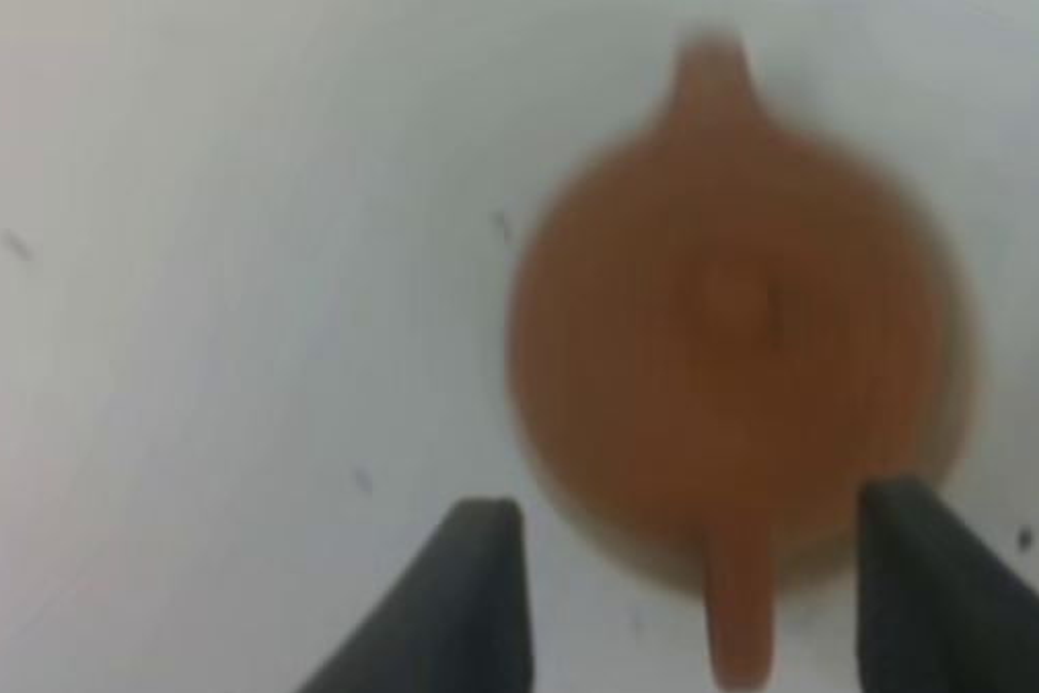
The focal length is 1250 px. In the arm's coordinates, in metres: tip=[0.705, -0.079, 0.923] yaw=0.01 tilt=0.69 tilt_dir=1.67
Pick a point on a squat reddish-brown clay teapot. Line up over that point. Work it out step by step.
Squat reddish-brown clay teapot: at (725, 356)
Spot straight below the gripper: (678, 575)
Error right in the image ≈ 0.011 m
Error up in the image ≈ 0.045 m
Image right, in the arm's axes = (cos(yaw), sin(yaw)) = (cos(0.01), sin(0.01)) = (1.000, 0.010)
Image up, in the arm's axes = (-sin(yaw), cos(yaw)) = (-0.010, 1.000)
Move = error right × image right + error up × image up = 0.011 × (1.000, 0.010) + 0.045 × (-0.010, 1.000) = (0.011, 0.045) m
New position = tip + move = (0.705, -0.079) + (0.011, 0.045) = (0.716, -0.034) m
Length of the move = √(0.011² + 0.045²) = 0.046 m
Lined up already (within 0.02 m)? 0.046 ≥ 0.02, so no
